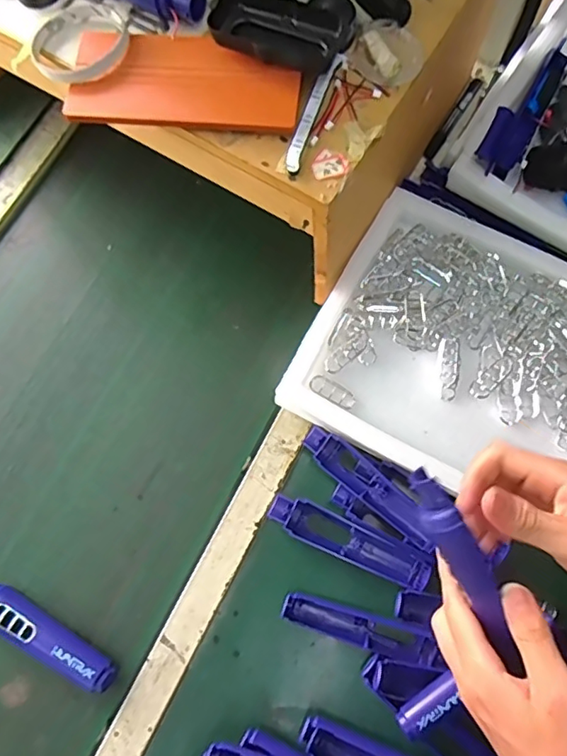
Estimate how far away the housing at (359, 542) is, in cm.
57.8
